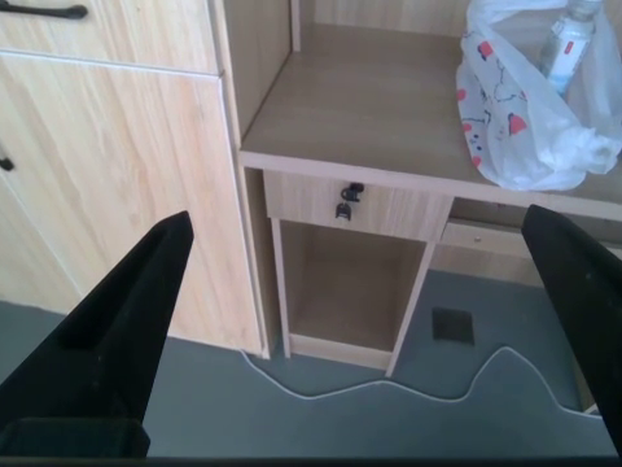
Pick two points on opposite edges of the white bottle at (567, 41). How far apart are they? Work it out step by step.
Real size ≈ 4.7 cm
Opposite edges: (549, 33), (584, 49)
Size in pixels = √((584 − 549)² + (49 − 33)²) = 38 px
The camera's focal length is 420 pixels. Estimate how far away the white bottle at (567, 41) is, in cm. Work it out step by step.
Depth = focal length × real size ÷ size in pixels = 420 × 4.7 ÷ 38 = 51.9 cm
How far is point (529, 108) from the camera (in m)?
0.474
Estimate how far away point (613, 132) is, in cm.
44.0
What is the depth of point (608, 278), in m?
0.098
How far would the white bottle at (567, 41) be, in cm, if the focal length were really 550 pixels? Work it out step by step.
Depth = focal length × real size ÷ size in pixels = 550 × 4.7 ÷ 38 = 68.0 cm
